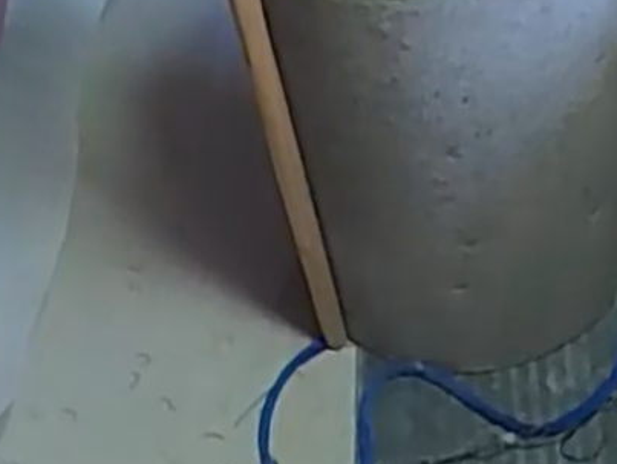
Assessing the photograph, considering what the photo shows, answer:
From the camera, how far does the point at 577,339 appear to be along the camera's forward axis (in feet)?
3.198

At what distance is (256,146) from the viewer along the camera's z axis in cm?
104.6

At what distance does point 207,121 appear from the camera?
1067 mm

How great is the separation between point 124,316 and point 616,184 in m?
0.456

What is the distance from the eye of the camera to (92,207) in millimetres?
1101

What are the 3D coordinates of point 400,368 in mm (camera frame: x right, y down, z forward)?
(78, 115, 977)

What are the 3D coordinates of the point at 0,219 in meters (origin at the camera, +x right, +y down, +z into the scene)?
(-0.258, -0.011, 1.012)

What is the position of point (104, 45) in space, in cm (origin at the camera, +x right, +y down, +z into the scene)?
(-18.6, -17.2, 108.5)

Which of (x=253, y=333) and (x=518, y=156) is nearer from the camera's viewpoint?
(x=518, y=156)

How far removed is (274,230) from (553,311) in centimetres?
26.0

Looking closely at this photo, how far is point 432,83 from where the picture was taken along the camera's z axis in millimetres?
691

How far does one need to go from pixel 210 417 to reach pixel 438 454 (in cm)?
19.4

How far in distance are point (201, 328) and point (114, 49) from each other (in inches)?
10.60

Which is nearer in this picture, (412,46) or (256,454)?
(412,46)

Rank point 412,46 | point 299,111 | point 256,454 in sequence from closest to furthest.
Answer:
point 412,46 → point 299,111 → point 256,454

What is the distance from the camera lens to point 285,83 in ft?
2.354

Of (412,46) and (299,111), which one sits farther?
(299,111)

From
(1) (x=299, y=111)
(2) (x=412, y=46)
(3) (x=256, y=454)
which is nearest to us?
(2) (x=412, y=46)

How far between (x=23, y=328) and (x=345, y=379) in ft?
0.890

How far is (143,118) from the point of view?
1094mm

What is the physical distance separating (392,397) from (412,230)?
214 millimetres

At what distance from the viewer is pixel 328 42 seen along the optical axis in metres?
0.676

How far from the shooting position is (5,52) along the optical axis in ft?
3.238
